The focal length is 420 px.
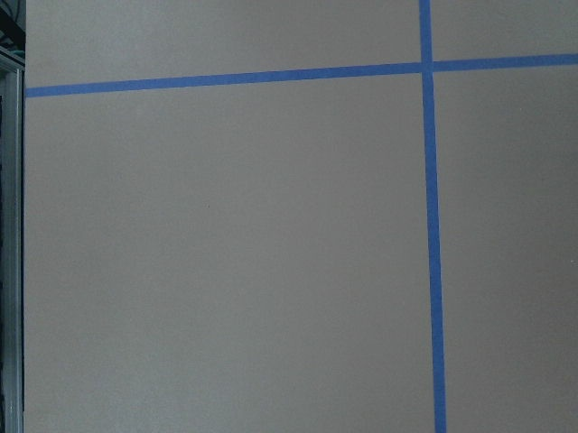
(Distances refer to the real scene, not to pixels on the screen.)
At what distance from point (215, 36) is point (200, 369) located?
315 mm

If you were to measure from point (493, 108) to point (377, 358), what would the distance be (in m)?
0.243

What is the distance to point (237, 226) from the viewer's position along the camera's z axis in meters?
0.393

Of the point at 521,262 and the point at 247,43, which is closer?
the point at 521,262

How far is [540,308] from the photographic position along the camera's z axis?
0.362 metres

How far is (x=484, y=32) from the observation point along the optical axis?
0.370 m

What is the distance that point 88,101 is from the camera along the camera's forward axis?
0.411m

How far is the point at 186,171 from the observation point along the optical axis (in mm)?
399

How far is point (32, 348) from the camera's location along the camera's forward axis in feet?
1.344

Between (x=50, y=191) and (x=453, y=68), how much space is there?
15.69 inches

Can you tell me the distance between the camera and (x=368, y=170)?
0.379 meters

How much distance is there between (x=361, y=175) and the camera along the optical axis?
0.380 metres

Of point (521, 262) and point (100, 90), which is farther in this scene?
point (100, 90)

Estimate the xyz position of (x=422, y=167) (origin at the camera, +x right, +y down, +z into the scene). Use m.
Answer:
(0.119, -0.046, 0.374)

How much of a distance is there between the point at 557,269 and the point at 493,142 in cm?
12.2

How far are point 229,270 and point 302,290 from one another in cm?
7.1

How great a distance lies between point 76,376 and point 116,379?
41 millimetres

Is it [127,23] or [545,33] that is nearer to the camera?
[545,33]

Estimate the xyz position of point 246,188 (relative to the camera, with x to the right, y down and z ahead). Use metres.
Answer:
(-0.040, -0.028, 0.393)

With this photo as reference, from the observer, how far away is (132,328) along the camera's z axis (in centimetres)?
40.1

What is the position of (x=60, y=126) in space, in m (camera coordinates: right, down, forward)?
(-0.226, -0.091, 0.413)
